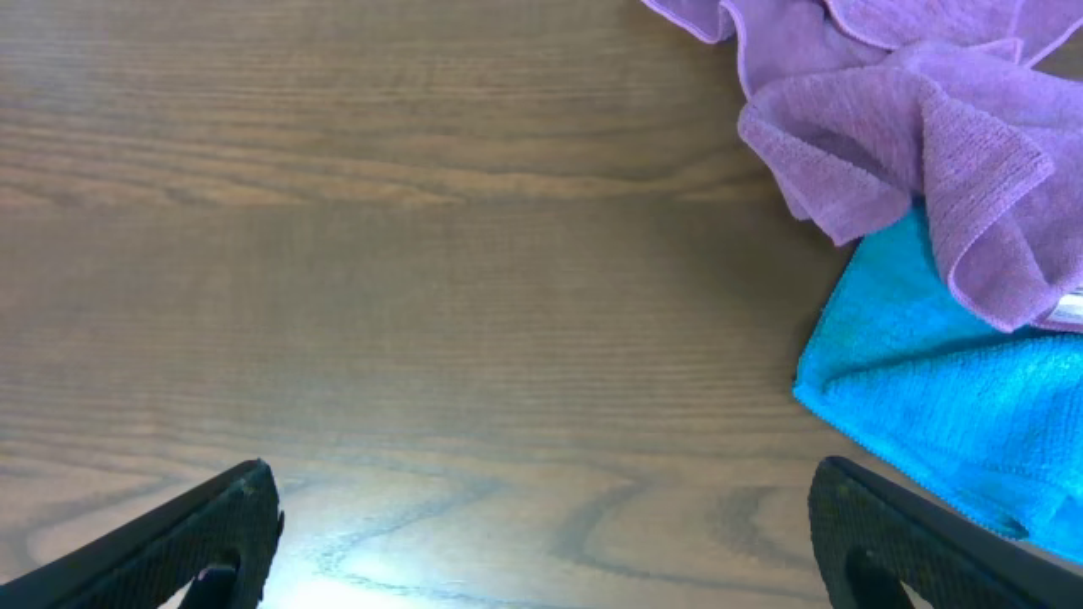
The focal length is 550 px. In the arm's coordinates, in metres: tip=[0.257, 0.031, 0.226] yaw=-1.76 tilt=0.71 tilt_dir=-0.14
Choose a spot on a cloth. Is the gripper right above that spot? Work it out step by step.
Cloth: at (953, 395)
Where the gripper would land: (554, 472)
Gap right in the picture ≈ 0.227 m
Gap up in the picture ≈ 0.042 m
Picture right, in the arm's axes = (cos(yaw), sin(yaw)) = (cos(-1.76), sin(-1.76)) = (-0.188, -0.982)
Picture up, in the arm's axes = (-sin(yaw), cos(yaw)) = (0.982, -0.188)
Move = gap right × picture right + gap up × picture up = 0.227 × (-0.188, -0.982) + 0.042 × (0.982, -0.188) = (-0.001, -0.231) m
New position = tip + move = (0.257, 0.031) + (-0.001, -0.231) = (0.256, -0.200) m
Length of the move = √((-0.001)² + (-0.231)²) = 0.231 m
Lined up (within 0.02 m)? 0.231 ≥ 0.02, so no
